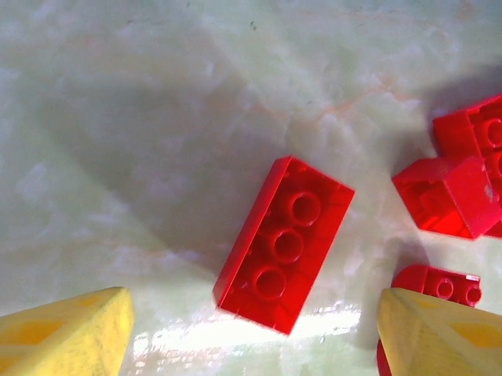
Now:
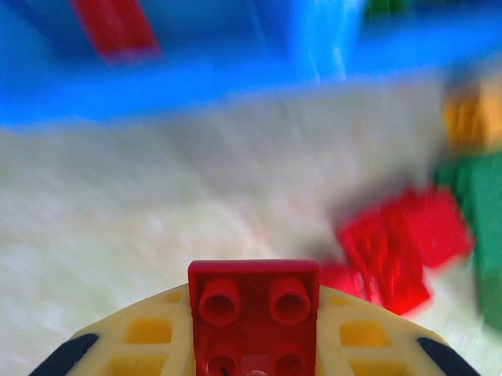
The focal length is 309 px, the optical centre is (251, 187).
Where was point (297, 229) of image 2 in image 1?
[387, 114]
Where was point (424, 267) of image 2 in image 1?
out of view
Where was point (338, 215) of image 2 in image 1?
[434, 107]
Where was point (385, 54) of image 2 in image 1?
out of view
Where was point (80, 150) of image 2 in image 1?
out of view
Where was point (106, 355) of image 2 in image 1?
on the gripper
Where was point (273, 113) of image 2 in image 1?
out of view
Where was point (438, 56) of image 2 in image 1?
out of view
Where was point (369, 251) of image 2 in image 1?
[486, 141]
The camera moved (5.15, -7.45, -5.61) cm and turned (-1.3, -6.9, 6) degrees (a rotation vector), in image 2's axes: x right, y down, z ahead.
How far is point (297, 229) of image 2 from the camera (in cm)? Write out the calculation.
Same point in image 1: (387, 114)
Lens distortion: small
Without the rotation = (387, 114) rotated by (1.3, 6.9, -6) degrees = (426, 85)
Disparity in y = 85 - 229 = -144 px
Pixels from centre = 85 - 187 = -102 px
Depth = (focal length × move down - pixels from centre × move ahead) / disparity = (309 × (-7.45) - (-102) × (-5.61)) / (-144) = (-2302.05 - 572.22) / (-144) = -2874.27 / (-144) = 20.0 cm
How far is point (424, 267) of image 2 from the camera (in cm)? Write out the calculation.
Same point in image 1: out of view, so can't triangulate
Depth by eye ≈ 17.7 cm
